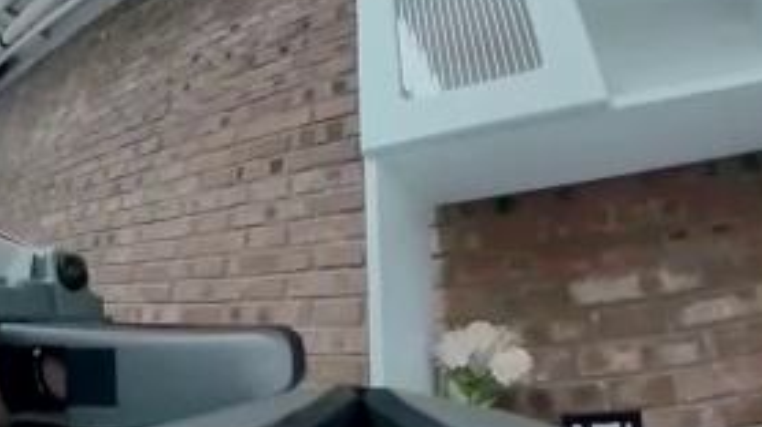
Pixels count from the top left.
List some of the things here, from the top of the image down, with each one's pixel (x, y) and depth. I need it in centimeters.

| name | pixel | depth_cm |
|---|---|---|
| white flower | [486, 338] | 57.8 |
| white flower | [456, 351] | 56.4 |
| white flower | [511, 365] | 53.3 |

